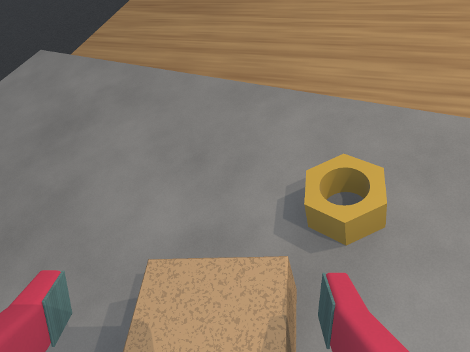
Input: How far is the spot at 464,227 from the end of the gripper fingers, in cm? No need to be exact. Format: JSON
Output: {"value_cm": 14}
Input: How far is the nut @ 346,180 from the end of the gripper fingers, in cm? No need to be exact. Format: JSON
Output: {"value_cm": 11}
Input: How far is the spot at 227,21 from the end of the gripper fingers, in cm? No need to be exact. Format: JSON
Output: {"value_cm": 31}
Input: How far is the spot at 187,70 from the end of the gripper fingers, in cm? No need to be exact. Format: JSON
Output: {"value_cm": 25}
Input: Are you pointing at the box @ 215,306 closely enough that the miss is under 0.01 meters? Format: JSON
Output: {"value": false}
